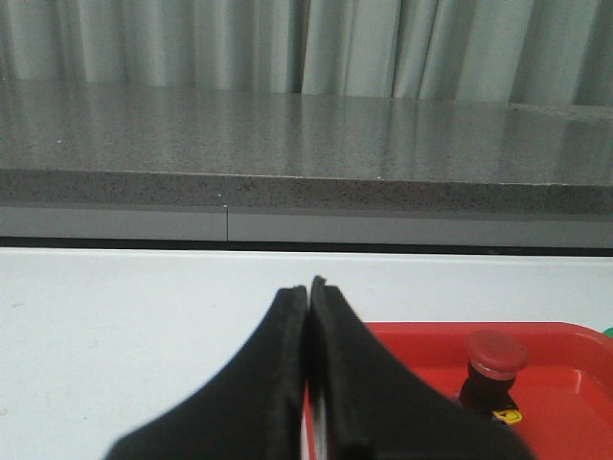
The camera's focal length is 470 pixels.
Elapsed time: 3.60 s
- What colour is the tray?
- The tray is red.
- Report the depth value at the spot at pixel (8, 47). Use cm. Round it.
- 100 cm.
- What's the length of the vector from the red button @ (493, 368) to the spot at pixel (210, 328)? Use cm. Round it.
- 25 cm.
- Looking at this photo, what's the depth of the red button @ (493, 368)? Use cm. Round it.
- 29 cm.
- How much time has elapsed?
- 3.60 s
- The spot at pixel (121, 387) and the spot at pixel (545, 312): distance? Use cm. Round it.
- 40 cm.
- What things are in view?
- A white table, a red tray holding an object with a round red top, a dark gripper, a grey counter and a pale curtain are in view.
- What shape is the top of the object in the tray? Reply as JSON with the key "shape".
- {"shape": "round"}
